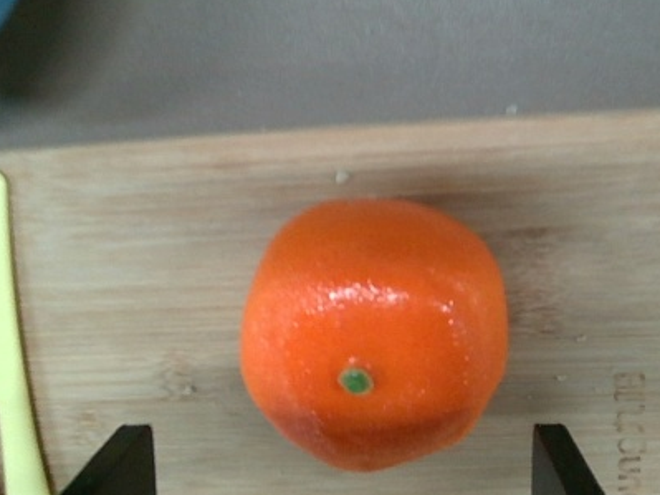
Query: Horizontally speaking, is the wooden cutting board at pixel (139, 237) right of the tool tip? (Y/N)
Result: N
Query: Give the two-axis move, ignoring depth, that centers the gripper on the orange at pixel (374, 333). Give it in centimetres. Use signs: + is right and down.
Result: 0.8, -2.9
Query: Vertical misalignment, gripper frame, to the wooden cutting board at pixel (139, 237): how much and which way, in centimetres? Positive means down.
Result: -4.4
